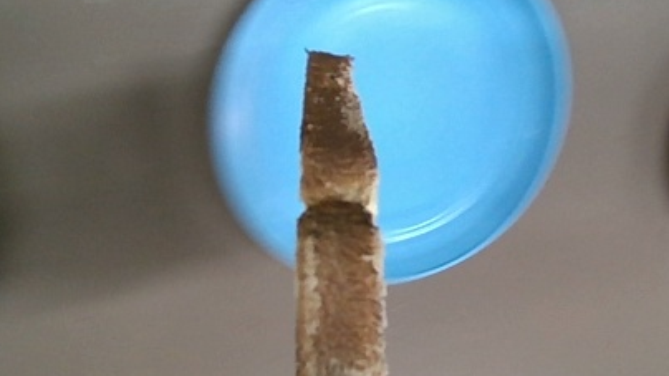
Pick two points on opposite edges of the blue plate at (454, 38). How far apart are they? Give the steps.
Real size: about 20.0 cm
Opposite edges: (218, 69), (564, 131)
Size in the image = sqrt((564 - 218)^2 + (131 - 69)^2) = 352 px
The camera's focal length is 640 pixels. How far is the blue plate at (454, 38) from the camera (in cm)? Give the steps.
Distance = focal length * real size / size in the image = 640 * 20.0 / 352 = 36.4 cm
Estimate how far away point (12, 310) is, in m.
0.338
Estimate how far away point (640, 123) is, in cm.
43.5
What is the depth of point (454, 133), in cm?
38.1
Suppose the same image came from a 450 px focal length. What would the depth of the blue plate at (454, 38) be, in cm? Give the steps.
Distance = focal length * real size / size in the image = 450 * 20.0 / 352 = 25.6 cm
